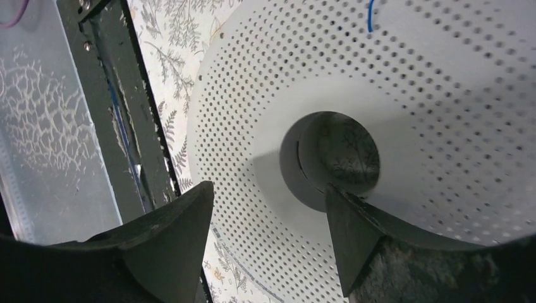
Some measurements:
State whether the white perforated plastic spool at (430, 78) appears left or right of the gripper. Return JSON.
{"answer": "right"}
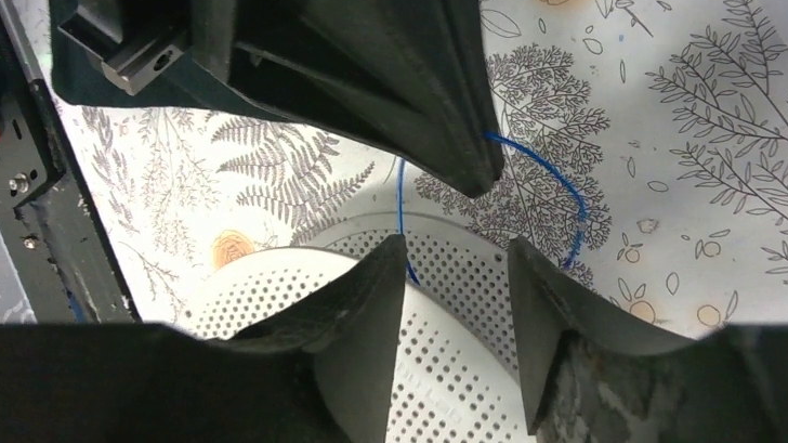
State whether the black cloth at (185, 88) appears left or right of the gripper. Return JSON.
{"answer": "left"}
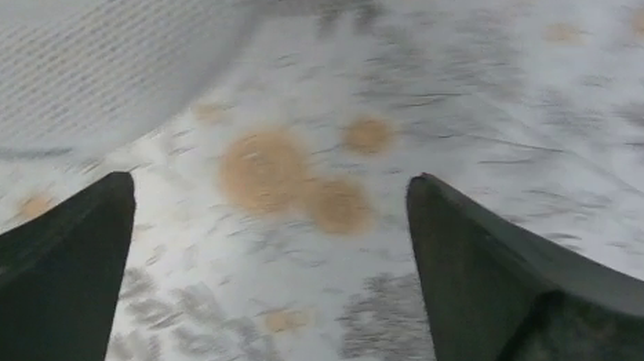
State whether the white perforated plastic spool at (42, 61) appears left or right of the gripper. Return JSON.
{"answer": "left"}
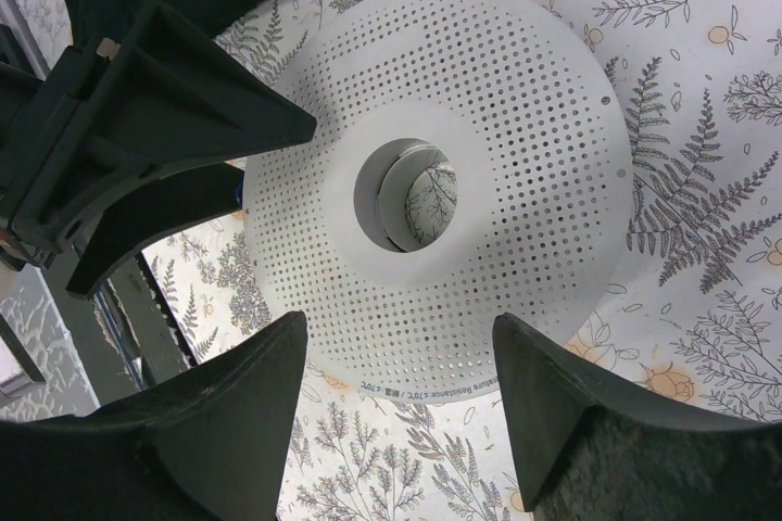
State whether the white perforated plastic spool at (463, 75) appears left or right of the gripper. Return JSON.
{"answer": "right"}
